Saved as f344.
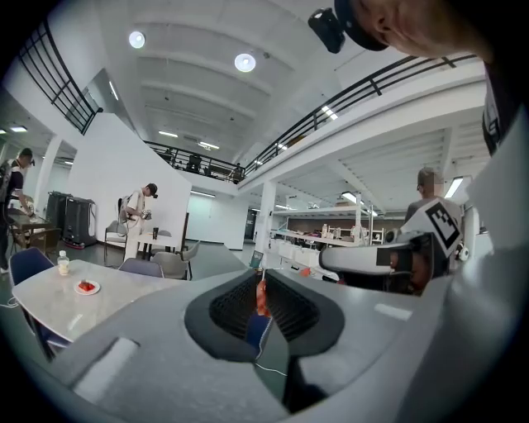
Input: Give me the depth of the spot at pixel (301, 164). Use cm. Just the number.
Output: 205
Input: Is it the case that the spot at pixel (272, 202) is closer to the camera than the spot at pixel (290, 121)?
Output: yep
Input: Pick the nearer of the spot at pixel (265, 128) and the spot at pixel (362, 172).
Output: spot at pixel (362, 172)
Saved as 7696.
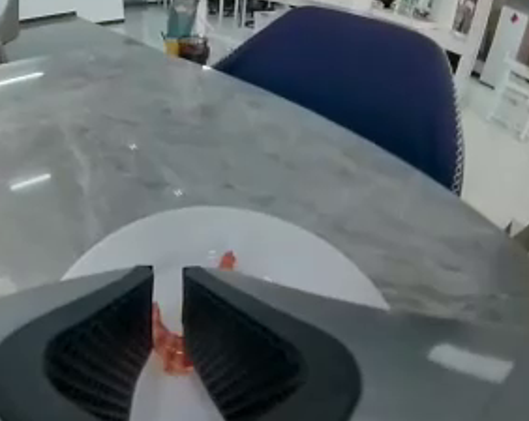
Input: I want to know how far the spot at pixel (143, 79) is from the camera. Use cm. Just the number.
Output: 31
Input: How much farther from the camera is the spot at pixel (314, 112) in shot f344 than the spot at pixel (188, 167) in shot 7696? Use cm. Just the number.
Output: 196
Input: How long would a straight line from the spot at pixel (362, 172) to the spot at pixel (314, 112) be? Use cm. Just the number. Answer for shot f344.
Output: 166
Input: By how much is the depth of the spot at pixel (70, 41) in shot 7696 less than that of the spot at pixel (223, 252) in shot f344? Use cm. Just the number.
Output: 212
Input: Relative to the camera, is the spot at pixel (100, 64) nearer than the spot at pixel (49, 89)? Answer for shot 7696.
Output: nope
